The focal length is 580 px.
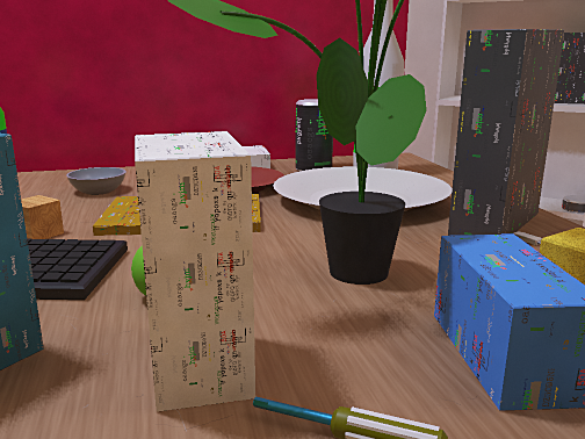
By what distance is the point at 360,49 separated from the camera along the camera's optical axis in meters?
0.52

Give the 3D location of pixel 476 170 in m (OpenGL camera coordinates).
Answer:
(0.205, 0.055, -0.658)

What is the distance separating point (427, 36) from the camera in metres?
1.84

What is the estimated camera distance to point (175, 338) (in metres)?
0.35

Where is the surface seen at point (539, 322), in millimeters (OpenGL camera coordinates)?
(147, -61, -352)

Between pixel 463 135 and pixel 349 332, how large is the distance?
303 millimetres

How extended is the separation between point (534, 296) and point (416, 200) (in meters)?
0.47

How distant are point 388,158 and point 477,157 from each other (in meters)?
0.26

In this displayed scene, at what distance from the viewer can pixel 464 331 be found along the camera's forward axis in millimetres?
425

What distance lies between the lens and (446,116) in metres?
2.00

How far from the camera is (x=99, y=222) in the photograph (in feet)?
2.32

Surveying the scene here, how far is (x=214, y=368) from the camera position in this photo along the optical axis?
14.27 inches

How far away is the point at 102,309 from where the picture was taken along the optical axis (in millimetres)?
502

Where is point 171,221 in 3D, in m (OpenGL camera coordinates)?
(-0.069, -0.001, -0.328)

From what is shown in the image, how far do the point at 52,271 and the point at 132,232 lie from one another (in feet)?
0.54

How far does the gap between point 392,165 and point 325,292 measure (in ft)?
1.58

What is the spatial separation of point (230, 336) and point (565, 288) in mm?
214

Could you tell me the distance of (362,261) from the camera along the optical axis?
0.55 meters
